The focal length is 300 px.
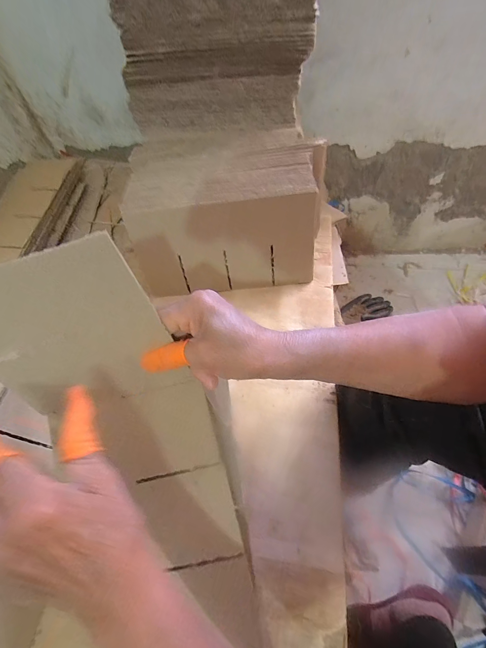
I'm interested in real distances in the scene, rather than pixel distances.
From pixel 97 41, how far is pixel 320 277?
64.2 cm

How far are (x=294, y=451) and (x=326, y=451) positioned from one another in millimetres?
44

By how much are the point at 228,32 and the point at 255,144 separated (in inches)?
6.01

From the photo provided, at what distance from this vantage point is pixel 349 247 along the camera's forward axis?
111.9cm

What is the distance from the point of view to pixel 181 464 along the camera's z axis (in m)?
0.30

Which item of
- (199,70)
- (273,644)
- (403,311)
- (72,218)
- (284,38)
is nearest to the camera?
(273,644)

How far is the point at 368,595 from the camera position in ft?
1.95

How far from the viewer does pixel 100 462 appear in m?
0.21

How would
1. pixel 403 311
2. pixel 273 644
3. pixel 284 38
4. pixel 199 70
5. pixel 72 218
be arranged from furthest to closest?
pixel 403 311, pixel 72 218, pixel 199 70, pixel 284 38, pixel 273 644

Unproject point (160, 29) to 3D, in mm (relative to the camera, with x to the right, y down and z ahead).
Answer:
(-125, -446, 457)

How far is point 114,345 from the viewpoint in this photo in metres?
0.27

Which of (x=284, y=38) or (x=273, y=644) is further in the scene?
(x=284, y=38)

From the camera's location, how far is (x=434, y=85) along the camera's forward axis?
687mm

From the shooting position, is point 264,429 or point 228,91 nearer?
point 264,429

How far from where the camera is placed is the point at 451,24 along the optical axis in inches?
22.89

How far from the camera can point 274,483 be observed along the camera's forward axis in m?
0.41

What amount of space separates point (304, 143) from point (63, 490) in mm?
570

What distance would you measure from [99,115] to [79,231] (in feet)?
0.98

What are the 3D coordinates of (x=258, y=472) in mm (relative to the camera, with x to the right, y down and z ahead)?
(22, 203, 414)

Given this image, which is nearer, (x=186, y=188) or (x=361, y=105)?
(x=186, y=188)

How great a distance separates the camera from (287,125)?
0.56 meters

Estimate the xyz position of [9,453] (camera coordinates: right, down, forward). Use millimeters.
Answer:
(-154, 85, 198)

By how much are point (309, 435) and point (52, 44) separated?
0.89m
